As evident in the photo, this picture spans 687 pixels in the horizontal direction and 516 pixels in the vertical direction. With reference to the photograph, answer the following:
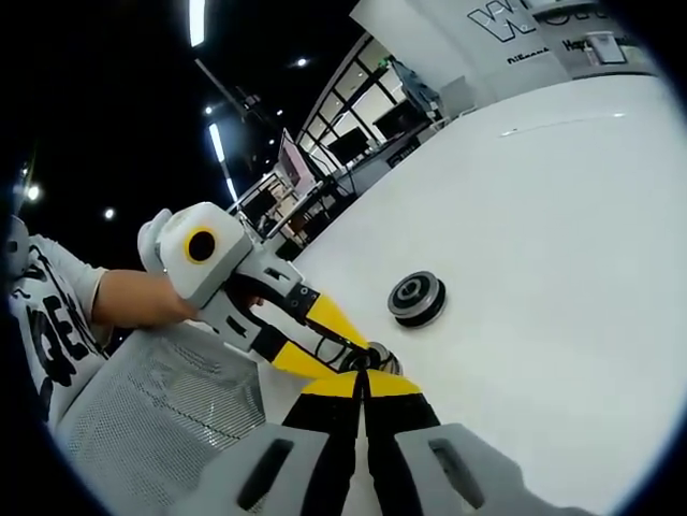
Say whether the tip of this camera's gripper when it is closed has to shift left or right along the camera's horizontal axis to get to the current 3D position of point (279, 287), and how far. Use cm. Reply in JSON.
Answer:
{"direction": "left", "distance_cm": 6.0}

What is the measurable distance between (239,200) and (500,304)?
213.92 inches

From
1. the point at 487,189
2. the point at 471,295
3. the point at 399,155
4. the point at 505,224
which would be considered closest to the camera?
the point at 471,295

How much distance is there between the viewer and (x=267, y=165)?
465.9 centimetres

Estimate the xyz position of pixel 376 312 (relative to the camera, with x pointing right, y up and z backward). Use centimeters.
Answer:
(2.1, -4.4, -20.4)

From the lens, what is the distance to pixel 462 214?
23.0 cm

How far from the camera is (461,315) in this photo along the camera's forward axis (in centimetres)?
13.6

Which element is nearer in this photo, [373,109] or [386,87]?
[386,87]

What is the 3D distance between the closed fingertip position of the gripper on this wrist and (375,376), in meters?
0.030

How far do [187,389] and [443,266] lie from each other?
0.959 feet

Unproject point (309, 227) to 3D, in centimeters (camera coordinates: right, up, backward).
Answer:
(-67.4, 56.4, -342.4)

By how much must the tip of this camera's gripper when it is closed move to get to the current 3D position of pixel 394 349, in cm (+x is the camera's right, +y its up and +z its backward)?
(2.5, 0.0, -2.8)

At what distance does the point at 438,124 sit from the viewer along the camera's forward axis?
6.158ft

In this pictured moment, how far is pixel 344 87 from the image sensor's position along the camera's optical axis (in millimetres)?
3075

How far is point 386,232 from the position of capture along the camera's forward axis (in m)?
0.336

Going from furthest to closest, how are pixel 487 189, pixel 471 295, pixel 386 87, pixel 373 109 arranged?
pixel 373 109 > pixel 386 87 > pixel 487 189 > pixel 471 295

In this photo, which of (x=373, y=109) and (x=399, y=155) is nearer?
(x=399, y=155)

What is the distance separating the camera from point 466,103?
1.629 meters

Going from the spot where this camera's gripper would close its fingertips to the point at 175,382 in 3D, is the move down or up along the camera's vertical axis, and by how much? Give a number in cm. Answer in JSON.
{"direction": "down", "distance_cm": 6.8}

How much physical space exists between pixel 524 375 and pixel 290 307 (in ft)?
0.498

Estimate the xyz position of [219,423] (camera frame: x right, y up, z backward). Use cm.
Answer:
(-13.1, -15.6, -15.3)

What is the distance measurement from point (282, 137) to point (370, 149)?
6.454ft

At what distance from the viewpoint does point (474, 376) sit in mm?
97

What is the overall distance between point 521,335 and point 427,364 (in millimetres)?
59

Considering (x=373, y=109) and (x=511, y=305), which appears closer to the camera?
(x=511, y=305)

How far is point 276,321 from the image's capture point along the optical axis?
358 mm

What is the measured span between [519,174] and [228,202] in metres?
5.421
